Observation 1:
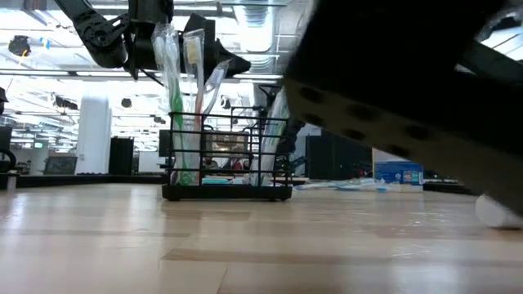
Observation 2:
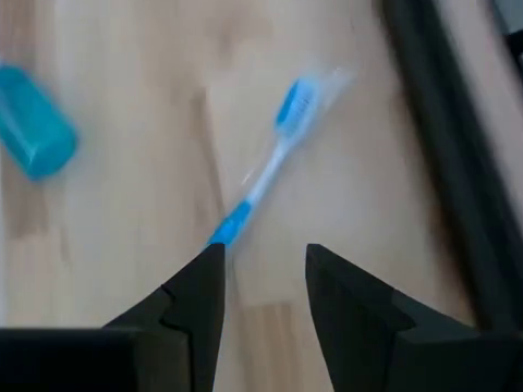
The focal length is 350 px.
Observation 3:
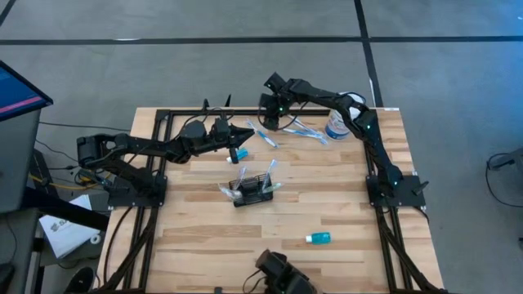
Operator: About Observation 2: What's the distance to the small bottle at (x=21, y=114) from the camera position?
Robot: 184 mm
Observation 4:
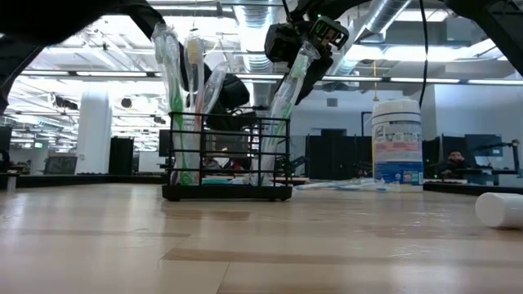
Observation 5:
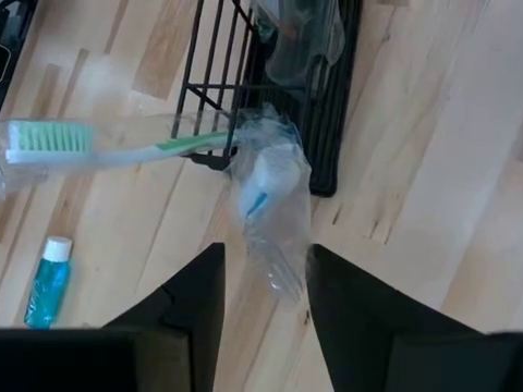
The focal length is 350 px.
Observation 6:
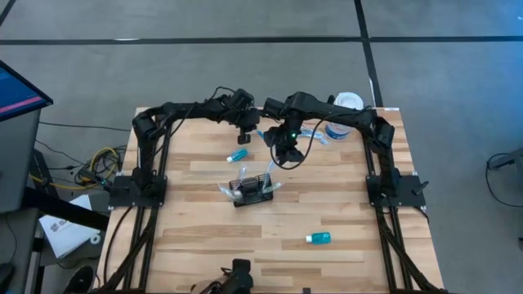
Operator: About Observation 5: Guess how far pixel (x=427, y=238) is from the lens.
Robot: 240 mm
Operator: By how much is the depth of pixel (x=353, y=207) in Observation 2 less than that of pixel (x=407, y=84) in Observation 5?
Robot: 88 mm
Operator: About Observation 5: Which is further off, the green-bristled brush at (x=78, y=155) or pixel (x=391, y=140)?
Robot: pixel (x=391, y=140)
